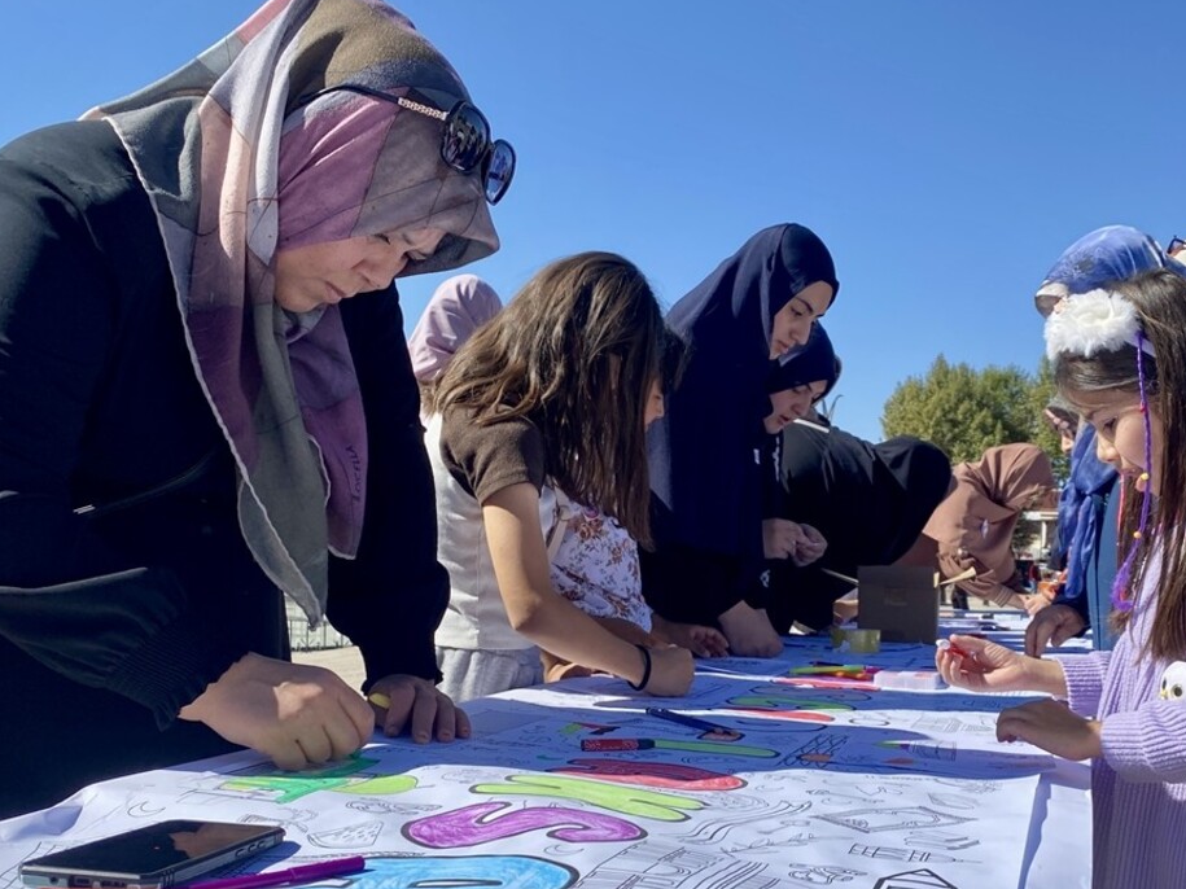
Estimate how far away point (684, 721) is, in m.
1.722
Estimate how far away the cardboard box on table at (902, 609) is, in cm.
319.4
